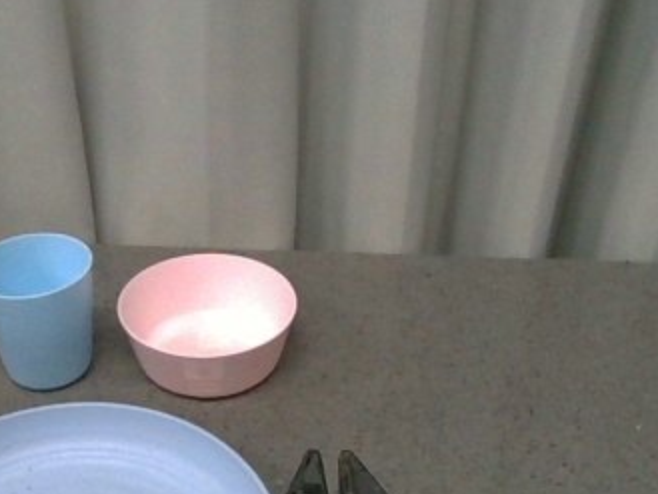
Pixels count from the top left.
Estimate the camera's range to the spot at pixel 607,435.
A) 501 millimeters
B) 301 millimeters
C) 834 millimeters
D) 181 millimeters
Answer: A)
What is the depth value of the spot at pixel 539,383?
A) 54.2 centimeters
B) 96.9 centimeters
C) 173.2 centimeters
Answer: A)
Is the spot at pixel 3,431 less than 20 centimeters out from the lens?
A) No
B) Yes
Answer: A)
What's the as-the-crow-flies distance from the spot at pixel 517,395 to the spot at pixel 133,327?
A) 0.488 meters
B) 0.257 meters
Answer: B)
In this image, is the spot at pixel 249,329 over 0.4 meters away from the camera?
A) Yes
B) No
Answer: A)
